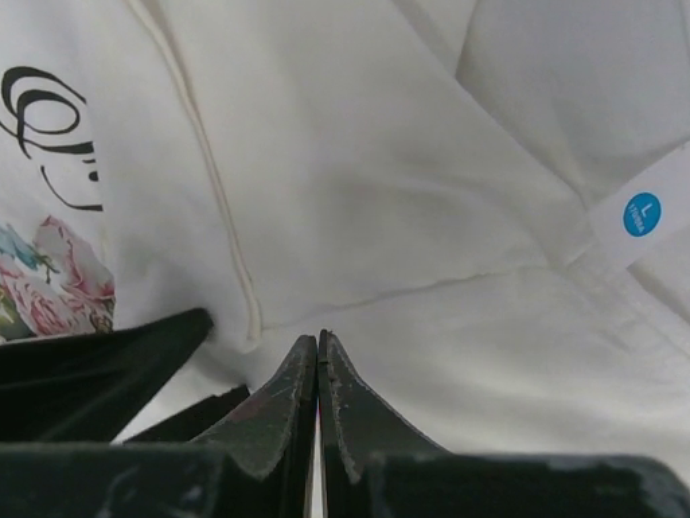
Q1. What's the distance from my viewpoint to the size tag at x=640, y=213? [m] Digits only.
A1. 0.115

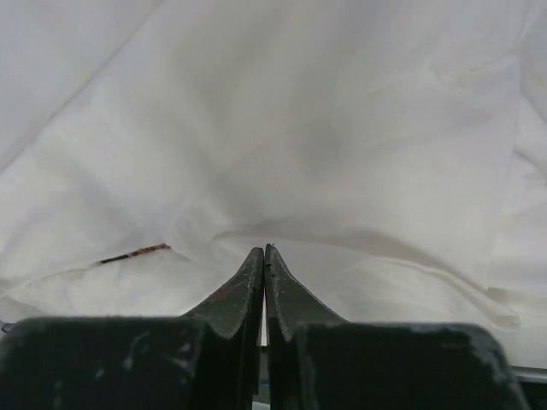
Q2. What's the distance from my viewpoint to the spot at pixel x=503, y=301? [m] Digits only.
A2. 0.198

